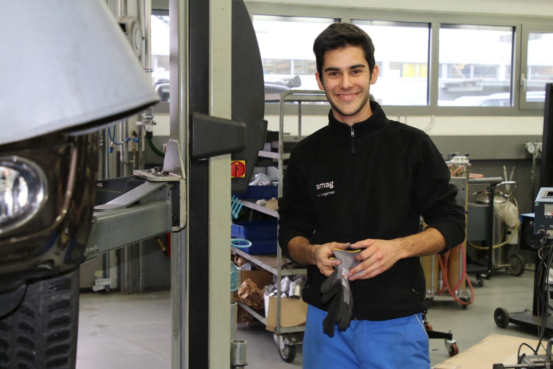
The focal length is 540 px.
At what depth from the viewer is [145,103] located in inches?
23.5

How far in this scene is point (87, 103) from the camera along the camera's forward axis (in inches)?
22.0

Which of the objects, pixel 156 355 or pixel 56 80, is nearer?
pixel 56 80

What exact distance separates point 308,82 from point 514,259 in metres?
2.82

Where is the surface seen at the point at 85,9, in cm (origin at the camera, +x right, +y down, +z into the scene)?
(-21, -19, 59)

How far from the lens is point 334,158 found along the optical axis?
1682mm

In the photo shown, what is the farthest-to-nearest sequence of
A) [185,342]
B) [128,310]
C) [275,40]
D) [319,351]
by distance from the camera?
[275,40], [128,310], [319,351], [185,342]

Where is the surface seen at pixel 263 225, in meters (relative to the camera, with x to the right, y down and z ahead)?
(-0.10, 0.30, 3.91)

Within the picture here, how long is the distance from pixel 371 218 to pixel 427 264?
2966 millimetres

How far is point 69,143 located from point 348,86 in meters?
1.10

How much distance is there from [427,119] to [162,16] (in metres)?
2.88

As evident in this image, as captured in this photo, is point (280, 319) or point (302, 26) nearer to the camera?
point (280, 319)

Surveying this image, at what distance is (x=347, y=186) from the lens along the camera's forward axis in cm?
165

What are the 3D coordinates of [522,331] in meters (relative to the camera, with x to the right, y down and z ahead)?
(1.77, 1.06, 3.86)

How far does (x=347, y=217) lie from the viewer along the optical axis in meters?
1.64

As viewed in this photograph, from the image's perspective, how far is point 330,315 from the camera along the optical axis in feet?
4.99

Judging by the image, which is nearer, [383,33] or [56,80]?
[56,80]

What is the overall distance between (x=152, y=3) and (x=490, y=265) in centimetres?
398

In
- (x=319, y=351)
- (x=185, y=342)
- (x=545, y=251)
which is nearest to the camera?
(x=185, y=342)

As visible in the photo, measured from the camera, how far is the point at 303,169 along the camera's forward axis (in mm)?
1761

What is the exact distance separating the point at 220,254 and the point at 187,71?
455 mm

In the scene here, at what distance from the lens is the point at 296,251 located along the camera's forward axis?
1717 mm

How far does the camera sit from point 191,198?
131 cm
